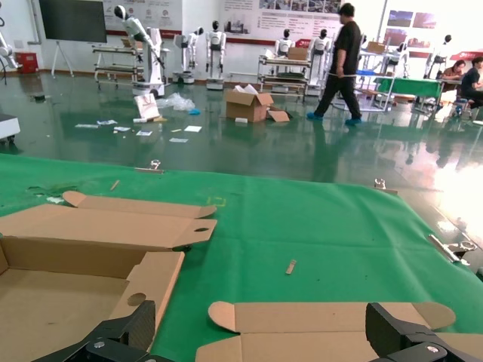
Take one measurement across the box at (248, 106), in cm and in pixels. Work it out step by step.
Real size ≈ 58.0 cm
Edges: (227, 104), (266, 108)
Apparent size = sqrt((266 - 227)^2 + (108 - 104)^2) = 39 px
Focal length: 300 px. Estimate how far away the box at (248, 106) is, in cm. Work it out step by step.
Depth = focal length * real size / apparent size = 300 * 58.0 / 39 = 446.2 cm
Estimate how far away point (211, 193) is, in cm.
67.4
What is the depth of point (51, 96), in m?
4.81
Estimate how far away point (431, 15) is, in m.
5.03
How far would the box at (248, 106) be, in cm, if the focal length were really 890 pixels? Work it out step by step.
Depth = focal length * real size / apparent size = 890 * 58.0 / 39 = 1323.6 cm
